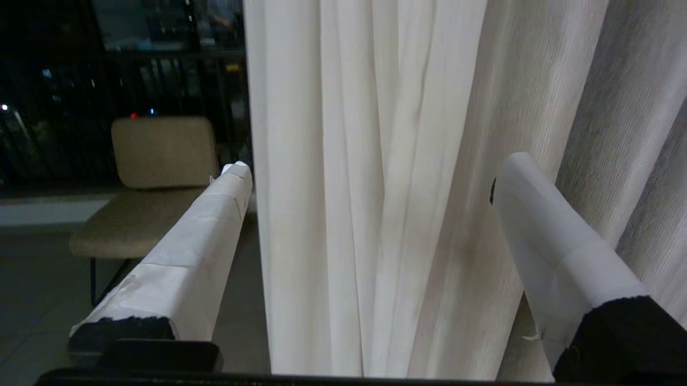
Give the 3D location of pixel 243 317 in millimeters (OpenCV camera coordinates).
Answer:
(-487, 579, 1649)

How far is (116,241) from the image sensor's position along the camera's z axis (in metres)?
1.53

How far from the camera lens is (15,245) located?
2062 mm

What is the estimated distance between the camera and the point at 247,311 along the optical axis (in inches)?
66.13

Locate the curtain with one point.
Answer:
[387, 161]

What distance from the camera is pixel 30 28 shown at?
1.73m

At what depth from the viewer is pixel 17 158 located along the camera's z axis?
2032 mm

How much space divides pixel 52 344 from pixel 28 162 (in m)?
1.20

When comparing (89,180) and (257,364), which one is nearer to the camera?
(257,364)

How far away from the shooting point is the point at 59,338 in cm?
153.1

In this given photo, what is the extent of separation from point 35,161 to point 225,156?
1.14 m

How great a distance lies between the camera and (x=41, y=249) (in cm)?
203.8

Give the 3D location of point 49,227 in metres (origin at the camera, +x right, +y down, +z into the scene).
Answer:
(-1.847, 0.191, 2.123)

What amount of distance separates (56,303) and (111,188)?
0.71 meters

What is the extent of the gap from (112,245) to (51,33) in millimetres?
1192

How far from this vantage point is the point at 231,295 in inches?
68.99

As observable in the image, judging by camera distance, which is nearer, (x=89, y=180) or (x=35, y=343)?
(x=35, y=343)
